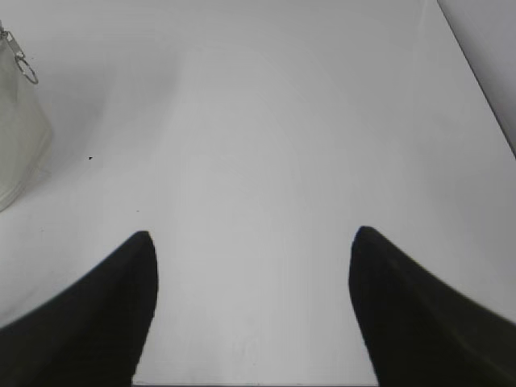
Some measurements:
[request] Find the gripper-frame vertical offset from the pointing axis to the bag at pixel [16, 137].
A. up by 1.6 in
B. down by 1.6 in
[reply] B
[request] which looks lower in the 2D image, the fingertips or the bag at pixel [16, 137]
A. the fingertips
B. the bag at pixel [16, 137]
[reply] A
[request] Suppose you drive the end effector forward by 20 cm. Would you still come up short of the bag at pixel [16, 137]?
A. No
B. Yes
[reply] B
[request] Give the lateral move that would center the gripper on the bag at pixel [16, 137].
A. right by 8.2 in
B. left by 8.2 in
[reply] B
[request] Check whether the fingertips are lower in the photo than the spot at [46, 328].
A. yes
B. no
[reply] B
